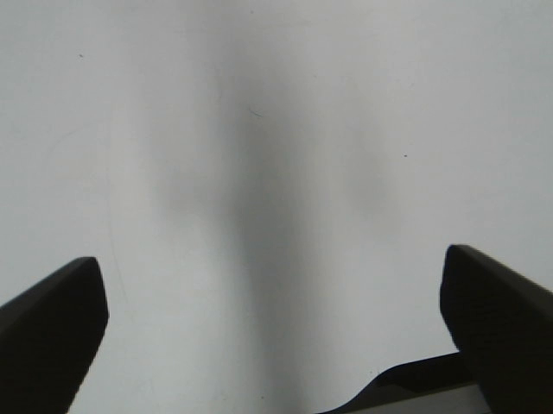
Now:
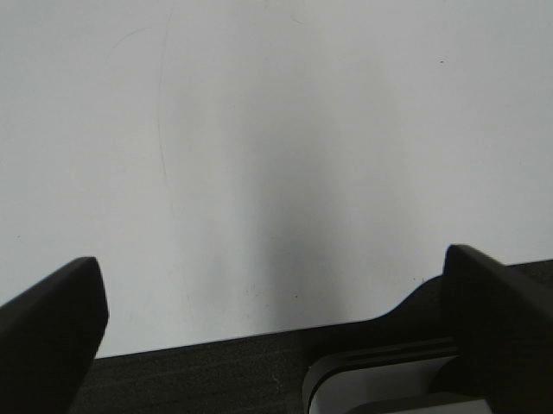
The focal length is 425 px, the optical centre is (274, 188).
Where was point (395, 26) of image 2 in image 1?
[360, 117]
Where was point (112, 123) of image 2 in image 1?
[61, 240]
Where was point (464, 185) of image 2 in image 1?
[420, 280]
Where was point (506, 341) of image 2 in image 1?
on the gripper
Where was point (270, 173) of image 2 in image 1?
[233, 281]
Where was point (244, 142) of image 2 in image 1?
[205, 251]
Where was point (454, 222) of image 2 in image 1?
[409, 316]
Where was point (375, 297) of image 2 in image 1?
[335, 391]
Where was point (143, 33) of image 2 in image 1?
[84, 134]
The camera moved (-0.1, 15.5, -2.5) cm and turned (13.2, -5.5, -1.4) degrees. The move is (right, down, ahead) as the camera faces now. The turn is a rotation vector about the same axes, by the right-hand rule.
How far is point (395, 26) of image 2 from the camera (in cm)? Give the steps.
Match in image 1: (360, 117)
Lens distortion: small
With the camera's turn undone = (360, 117) rotated by (-13.2, 5.5, 1.4) degrees = (403, 218)
Shift in y = 218 - 26 = 192 px
Pixels from centre = 218 - 188 = 30 px
Depth = (focal length * move down - pixels from centre * move ahead) / shift = (425 * 15.5 - 30 * (-2.5)) / 192 = (6587.5 - (-75)) / 192 = 6662.5 / 192 = 34.7 cm
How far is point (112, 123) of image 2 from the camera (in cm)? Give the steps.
Match in image 1: (61, 240)
Lens distortion: small
With the camera's turn undone = (61, 240) rotated by (-13.2, 5.5, 1.4) degrees = (98, 335)
Shift in y = 335 - 123 = 212 px
Pixels from centre = 335 - 188 = 147 px
Depth = (focal length * move down - pixels from centre * move ahead) / shift = (425 * 15.5 - 147 * (-2.5)) / 212 = (6587.5 - (-367.5)) / 212 = 6955 / 212 = 32.8 cm
